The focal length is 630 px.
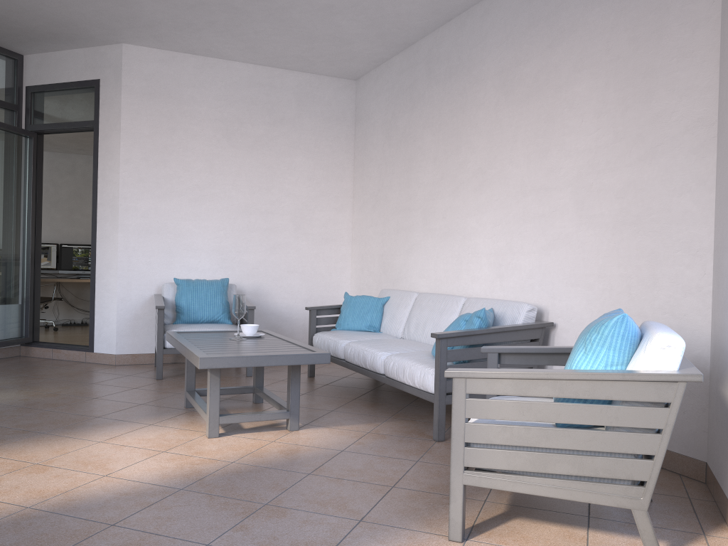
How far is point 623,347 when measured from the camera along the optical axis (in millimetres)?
2165

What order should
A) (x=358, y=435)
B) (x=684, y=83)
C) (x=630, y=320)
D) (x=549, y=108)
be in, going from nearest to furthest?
(x=630, y=320)
(x=684, y=83)
(x=358, y=435)
(x=549, y=108)

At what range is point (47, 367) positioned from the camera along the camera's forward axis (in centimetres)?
551

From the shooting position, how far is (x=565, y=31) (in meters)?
3.78

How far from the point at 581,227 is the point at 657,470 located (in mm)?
1894

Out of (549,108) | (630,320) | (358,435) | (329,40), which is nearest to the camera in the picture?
(630,320)

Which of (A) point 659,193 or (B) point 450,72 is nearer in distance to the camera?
(A) point 659,193

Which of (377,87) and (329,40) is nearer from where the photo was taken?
(329,40)

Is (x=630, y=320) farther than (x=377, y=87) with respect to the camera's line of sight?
No

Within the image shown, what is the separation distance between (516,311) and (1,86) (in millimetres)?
5177

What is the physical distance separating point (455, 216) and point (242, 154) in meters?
2.40

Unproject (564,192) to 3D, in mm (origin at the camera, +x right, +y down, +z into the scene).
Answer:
(1195, -480, 3752)

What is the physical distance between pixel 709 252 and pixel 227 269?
4.32m

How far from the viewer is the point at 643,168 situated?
3233mm

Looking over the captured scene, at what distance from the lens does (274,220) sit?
20.6ft

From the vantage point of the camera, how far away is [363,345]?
4.45m

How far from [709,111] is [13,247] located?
5.67 metres

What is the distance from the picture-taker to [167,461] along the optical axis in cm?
301

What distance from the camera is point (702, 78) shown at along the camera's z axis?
2.94m

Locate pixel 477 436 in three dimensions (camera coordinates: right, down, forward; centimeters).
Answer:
(39, 56, 217)

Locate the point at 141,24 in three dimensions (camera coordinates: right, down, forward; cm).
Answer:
(-183, -205, 520)

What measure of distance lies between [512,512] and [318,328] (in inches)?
123
